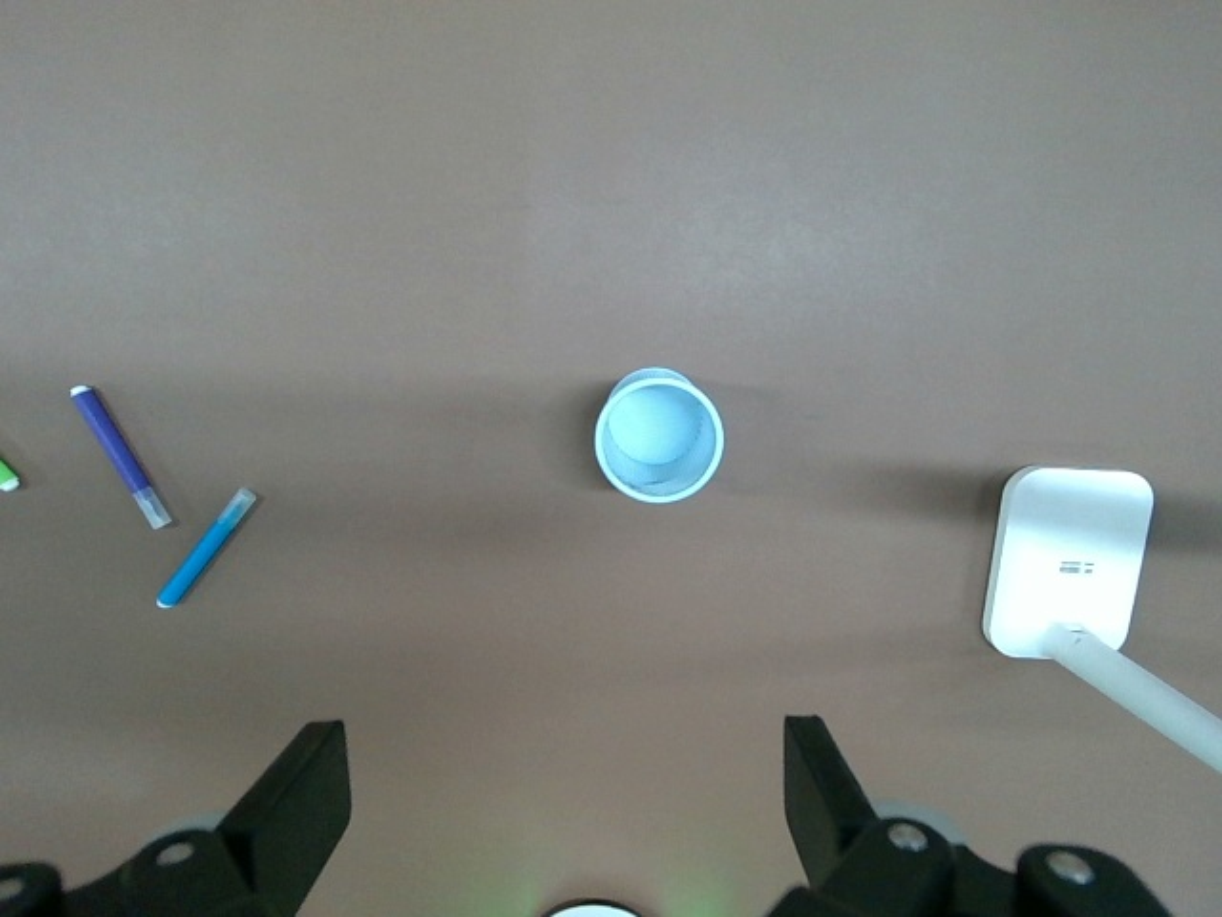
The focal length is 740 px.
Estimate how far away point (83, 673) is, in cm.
67.0
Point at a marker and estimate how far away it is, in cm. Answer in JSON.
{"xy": [86, 400], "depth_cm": 60.4}
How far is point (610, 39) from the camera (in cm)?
54.9
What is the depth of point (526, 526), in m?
0.633
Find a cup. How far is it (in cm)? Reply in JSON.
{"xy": [659, 438], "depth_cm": 60.7}
